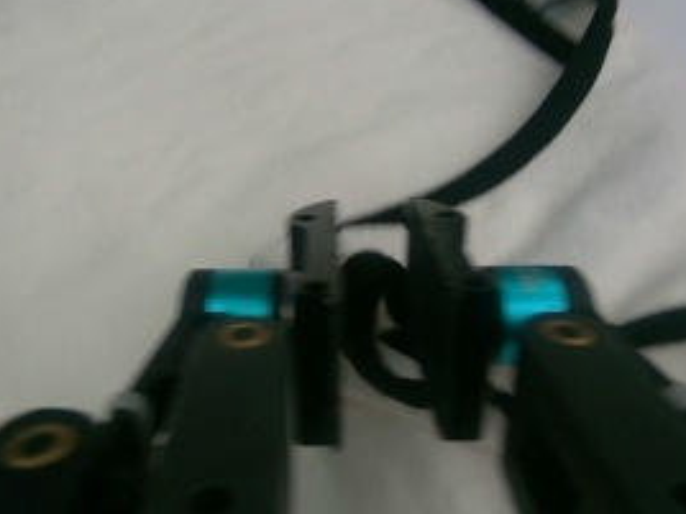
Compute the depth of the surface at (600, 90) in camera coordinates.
17.8 cm

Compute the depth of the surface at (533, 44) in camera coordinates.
19.0 cm

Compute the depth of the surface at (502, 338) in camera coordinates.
8.1 cm

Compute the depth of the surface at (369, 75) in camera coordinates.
18.3 cm

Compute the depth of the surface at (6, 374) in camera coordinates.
12.8 cm

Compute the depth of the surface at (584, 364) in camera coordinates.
6.6 cm

